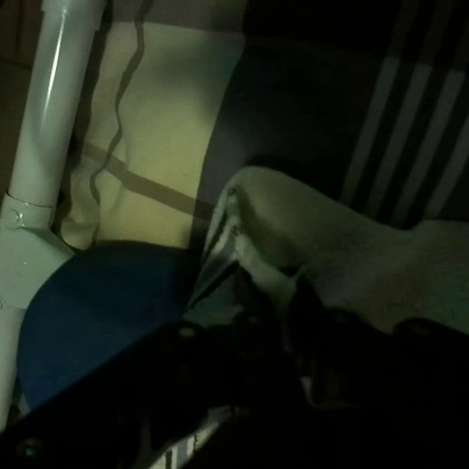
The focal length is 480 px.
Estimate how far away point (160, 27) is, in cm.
23.4
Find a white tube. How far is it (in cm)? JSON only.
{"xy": [65, 70], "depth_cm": 26.6}
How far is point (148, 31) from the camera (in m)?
0.24
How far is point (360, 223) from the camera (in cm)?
17.0
